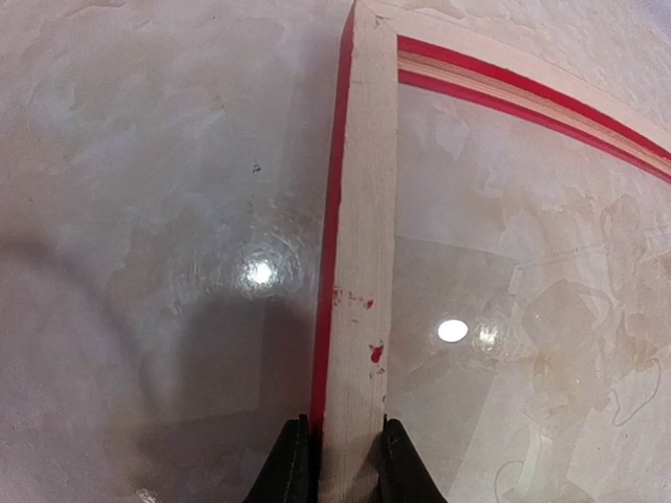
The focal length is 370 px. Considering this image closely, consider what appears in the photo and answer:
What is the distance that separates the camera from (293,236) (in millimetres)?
108

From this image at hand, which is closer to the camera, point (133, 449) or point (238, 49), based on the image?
point (133, 449)

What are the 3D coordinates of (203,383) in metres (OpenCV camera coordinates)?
(-0.037, 0.037, 0.095)

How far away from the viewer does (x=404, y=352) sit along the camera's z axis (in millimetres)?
109

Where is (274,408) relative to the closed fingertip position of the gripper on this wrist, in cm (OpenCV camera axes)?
(-1.9, -0.6, 0.4)

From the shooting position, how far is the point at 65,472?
7.9 centimetres

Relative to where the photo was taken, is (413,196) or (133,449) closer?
(133,449)

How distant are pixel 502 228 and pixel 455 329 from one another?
41mm

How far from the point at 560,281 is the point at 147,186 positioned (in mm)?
151

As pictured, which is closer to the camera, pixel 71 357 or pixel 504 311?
pixel 71 357

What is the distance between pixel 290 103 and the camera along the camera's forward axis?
0.381ft

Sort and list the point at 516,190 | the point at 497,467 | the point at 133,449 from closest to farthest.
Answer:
the point at 133,449
the point at 497,467
the point at 516,190

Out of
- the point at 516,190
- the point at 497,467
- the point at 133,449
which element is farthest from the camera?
the point at 516,190

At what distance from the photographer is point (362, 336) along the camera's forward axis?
3.48 inches

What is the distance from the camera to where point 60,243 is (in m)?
0.092

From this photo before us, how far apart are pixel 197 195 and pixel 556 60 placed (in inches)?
7.33

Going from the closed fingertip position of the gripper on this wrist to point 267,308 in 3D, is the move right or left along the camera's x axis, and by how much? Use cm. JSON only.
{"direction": "left", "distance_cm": 2.1}

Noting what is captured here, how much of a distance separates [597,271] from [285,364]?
13.4cm

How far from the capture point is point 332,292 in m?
0.090

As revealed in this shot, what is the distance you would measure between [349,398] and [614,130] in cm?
17.8

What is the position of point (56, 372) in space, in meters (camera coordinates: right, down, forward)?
(-0.084, 0.036, 0.085)

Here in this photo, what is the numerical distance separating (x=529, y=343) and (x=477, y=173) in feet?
0.214

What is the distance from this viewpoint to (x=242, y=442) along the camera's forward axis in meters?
0.095

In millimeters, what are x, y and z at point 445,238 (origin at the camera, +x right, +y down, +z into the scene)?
(36, -5, 119)

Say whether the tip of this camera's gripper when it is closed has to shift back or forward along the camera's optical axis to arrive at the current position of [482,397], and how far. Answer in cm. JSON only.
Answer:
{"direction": "forward", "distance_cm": 1.8}

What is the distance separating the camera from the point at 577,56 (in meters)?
0.161

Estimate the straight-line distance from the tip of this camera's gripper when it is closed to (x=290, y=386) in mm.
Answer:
20
